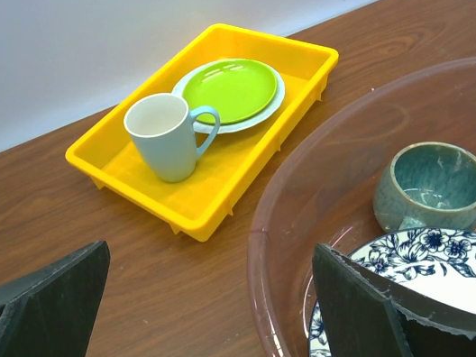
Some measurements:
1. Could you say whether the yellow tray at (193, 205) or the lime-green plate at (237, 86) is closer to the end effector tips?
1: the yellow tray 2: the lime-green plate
1: the yellow tray
